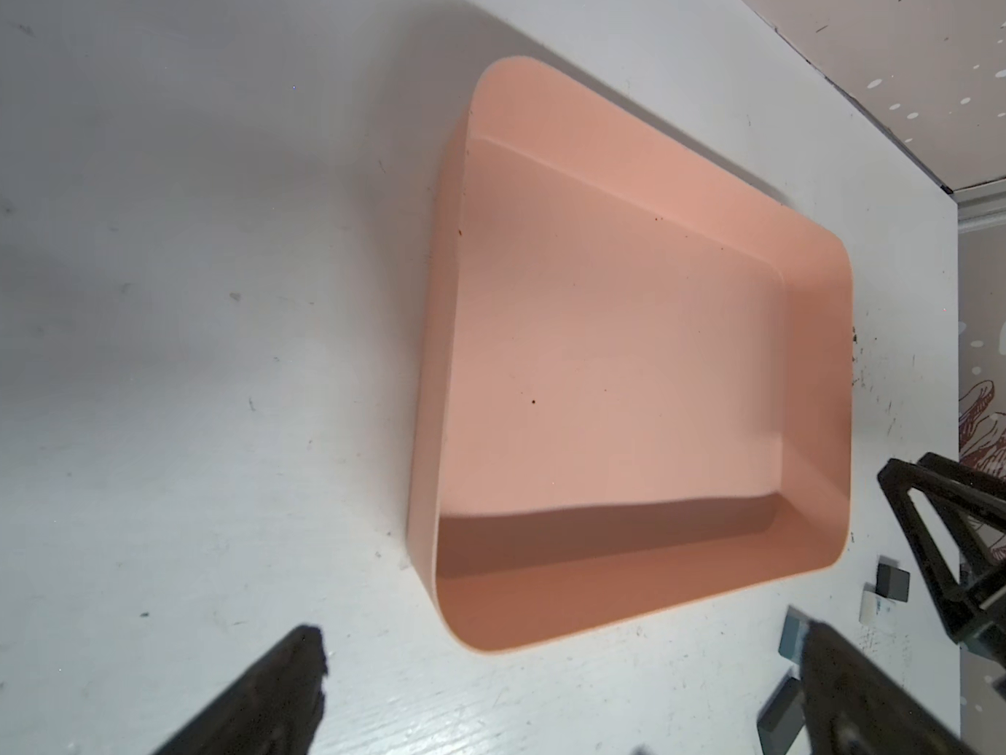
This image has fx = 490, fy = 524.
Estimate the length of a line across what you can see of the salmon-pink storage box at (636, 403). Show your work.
Real size ≈ 19.0 cm
Opposite edges: (620, 619), (658, 132)
Size in pixels = √((658 - 620)² + (619 - 132)²) = 488 px
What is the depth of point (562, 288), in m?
0.224
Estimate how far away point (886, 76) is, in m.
0.435
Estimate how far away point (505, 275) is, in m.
0.206
